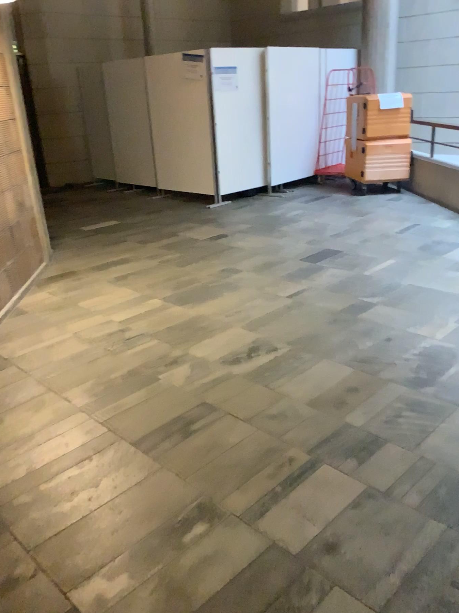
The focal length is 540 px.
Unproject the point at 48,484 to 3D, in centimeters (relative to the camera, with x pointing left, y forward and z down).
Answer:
(73, 221, 72)

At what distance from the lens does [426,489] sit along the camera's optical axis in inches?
80.9

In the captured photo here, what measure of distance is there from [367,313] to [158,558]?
230cm

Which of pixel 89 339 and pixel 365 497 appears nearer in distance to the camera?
pixel 365 497

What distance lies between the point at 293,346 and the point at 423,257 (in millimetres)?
2018

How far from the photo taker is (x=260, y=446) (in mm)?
2376

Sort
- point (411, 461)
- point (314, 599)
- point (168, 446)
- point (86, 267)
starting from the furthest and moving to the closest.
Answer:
point (86, 267) > point (168, 446) > point (411, 461) > point (314, 599)

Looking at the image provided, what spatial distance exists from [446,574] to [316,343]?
167cm

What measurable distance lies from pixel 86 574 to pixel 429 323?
2515 millimetres

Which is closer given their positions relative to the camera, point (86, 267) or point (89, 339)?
point (89, 339)

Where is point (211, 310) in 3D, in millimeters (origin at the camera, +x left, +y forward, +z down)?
(124, 3851, 30)

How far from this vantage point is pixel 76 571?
5.92 feet

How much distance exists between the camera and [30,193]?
4.81 metres

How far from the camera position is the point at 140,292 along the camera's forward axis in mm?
4271

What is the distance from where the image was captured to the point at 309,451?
232 centimetres

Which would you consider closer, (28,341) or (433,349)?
(433,349)

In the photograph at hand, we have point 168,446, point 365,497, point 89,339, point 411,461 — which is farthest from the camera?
point 89,339

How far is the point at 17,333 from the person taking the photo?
366 centimetres

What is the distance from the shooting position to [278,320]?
3608mm

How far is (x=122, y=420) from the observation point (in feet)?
8.61

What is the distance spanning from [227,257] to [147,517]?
127 inches

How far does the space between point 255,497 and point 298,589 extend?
0.43 metres

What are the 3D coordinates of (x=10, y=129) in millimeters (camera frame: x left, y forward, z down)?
(1660, 4095, -1340)
